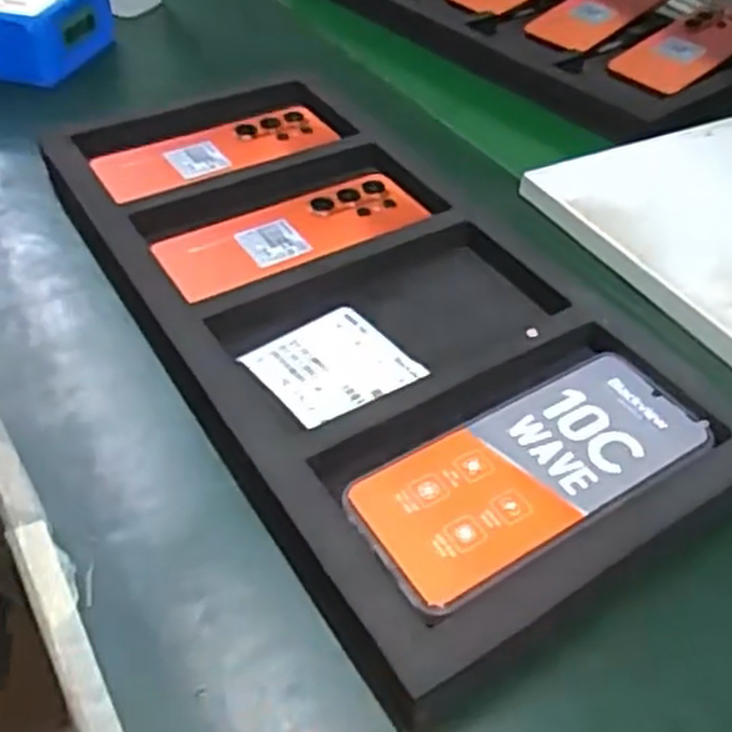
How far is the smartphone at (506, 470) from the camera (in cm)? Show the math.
Edge pixels: (382, 560), (657, 386)
True size across the line of sight ≈ 15.4 cm
Apparent size = √((657 - 382)² + (560 - 386)²) = 325 px
Focal length ≈ 860 px
Depth = focal length × true size / apparent size = 860 × 15.4 / 325 = 40.8 cm
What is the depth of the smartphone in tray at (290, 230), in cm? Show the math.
Edge pixels: (168, 275), (411, 195)
True size across the line of sight ≈ 16.4 cm
Apparent size = √((411 - 168)² + (275 - 195)²) = 256 px
Depth = focal length × true size / apparent size = 860 × 16.4 / 256 = 55.1 cm
